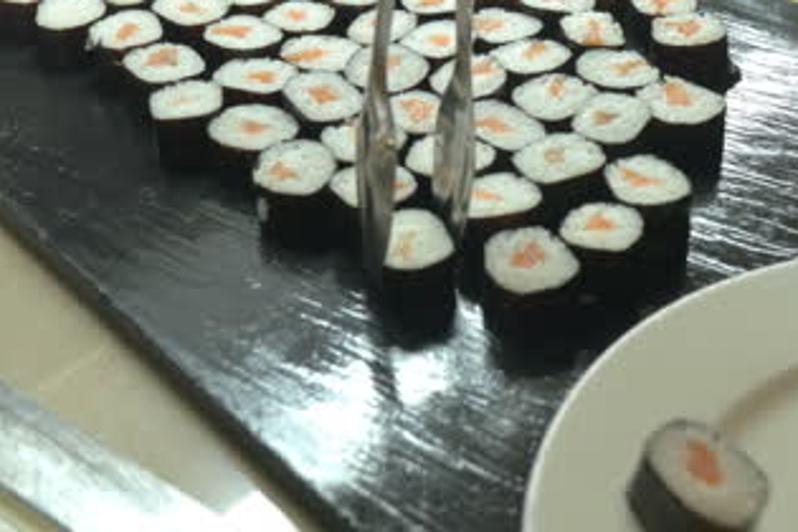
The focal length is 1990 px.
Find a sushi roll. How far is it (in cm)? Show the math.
Location: (657, 209)
Opposite edges: (637, 155), (680, 272)
Size in the image = √((680 − 637)² + (272 − 155)²) = 125 px
Actual size ≈ 3.6 cm
Depth = focal length × actual size / size in the image = 1990 × 3.6 / 125 = 57.3 cm
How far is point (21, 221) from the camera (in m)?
0.585
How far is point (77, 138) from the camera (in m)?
0.627
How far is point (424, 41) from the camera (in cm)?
66.6
